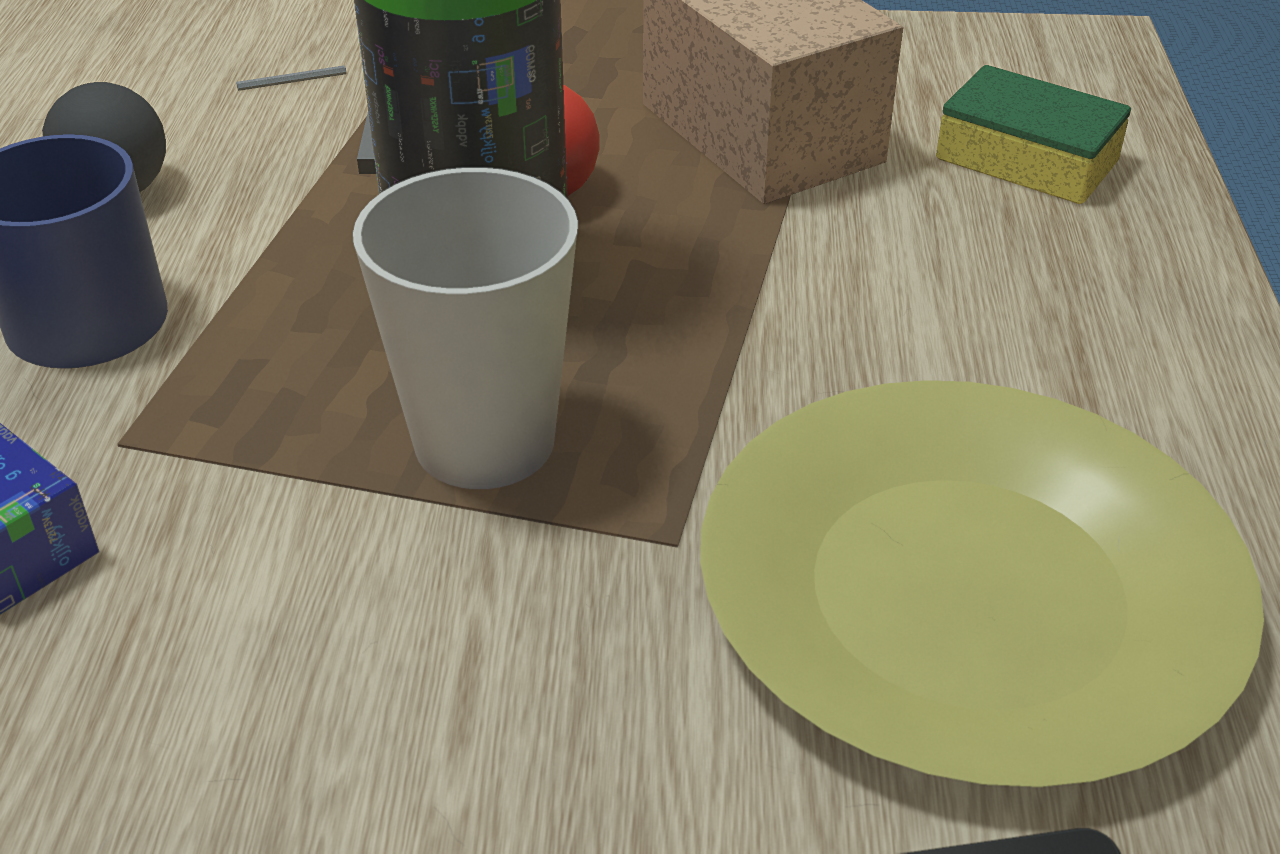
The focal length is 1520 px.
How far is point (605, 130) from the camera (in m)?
0.85
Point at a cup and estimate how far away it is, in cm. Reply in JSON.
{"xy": [476, 338], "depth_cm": 56.8}
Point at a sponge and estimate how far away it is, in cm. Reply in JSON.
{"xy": [1032, 133], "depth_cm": 78.8}
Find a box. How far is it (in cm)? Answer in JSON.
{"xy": [774, 86], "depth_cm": 74.9}
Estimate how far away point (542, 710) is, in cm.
54.8
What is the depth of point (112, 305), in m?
0.68
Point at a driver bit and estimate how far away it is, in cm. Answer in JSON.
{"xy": [291, 78], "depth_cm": 89.2}
